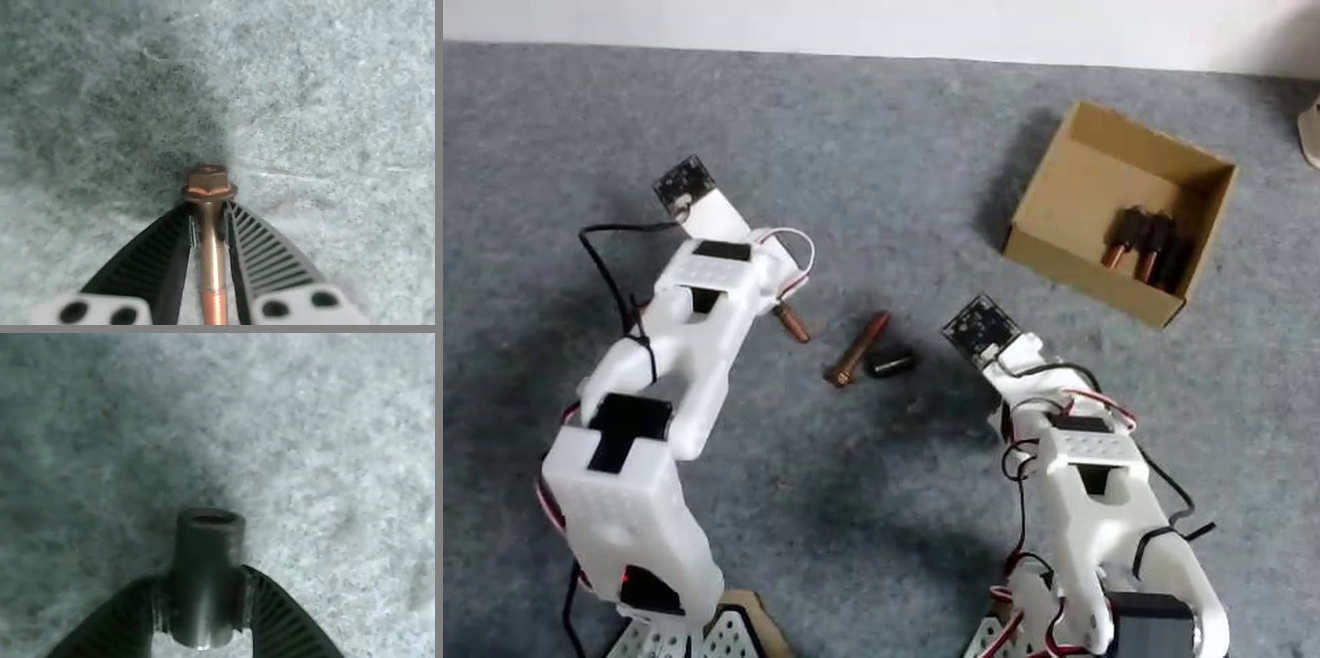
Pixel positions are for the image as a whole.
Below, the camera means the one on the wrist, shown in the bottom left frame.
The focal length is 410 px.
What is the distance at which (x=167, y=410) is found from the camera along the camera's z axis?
5.67 inches

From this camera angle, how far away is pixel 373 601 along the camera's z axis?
0.572ft

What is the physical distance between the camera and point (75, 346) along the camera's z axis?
13.4cm

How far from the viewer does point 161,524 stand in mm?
147

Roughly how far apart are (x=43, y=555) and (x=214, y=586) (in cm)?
6.4

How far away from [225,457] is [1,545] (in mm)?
80

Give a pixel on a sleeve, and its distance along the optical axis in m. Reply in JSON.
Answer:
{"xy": [209, 539], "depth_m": 0.104}

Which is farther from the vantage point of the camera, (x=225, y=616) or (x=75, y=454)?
(x=75, y=454)

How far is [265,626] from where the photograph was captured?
0.097 m

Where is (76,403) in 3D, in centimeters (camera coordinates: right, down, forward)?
(-4.6, -3.0, 13.6)

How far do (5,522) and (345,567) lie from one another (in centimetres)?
12.8

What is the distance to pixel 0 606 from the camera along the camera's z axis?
0.135 meters

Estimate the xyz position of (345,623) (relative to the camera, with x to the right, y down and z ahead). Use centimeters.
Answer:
(5.4, 5.4, 17.2)

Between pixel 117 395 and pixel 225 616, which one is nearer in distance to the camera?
pixel 225 616

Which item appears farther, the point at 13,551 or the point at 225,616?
the point at 13,551

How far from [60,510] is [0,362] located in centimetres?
4.9

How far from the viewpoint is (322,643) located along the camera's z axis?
8.9 cm

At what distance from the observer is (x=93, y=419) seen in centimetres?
13.8
